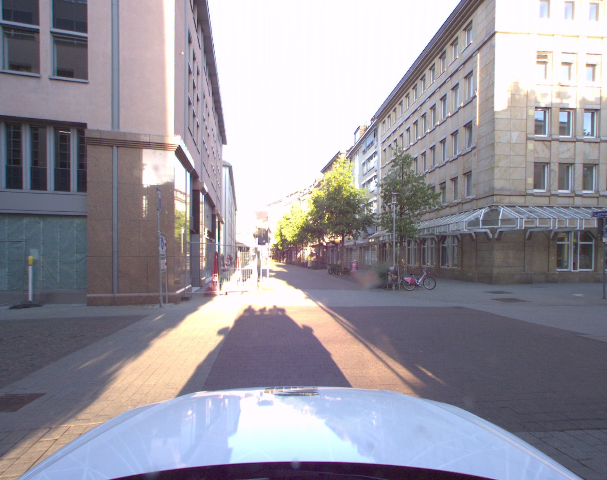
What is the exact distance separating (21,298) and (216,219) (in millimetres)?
18618

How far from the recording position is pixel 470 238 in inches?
820

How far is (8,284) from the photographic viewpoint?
31.5 feet

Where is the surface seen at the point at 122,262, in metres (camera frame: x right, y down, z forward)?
(-5.83, 0.72, 10.29)

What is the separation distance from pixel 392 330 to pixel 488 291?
1083cm

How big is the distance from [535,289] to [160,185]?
56.2ft

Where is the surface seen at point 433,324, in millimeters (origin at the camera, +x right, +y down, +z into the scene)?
(3090, 1998, 7929)

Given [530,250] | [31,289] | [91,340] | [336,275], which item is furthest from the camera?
[336,275]

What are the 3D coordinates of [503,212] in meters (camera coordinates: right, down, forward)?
(10.46, -1.35, 18.03)

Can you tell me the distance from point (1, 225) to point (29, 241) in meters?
0.85

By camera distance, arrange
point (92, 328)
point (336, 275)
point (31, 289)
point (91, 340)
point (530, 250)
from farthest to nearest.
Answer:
point (336, 275)
point (530, 250)
point (31, 289)
point (92, 328)
point (91, 340)

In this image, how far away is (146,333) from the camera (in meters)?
6.67

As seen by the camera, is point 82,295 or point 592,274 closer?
point 82,295

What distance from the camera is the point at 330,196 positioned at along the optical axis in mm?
33327

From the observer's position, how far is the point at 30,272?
955 cm

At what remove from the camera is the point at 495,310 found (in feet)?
34.3

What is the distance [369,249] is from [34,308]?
1404 inches

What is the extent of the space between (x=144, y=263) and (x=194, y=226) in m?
7.01

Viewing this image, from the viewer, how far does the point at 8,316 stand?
8.10 metres

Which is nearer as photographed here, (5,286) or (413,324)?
(413,324)

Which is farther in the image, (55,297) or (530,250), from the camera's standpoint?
(530,250)

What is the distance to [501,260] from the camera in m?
18.7

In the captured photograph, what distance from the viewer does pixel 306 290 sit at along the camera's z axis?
54.0ft
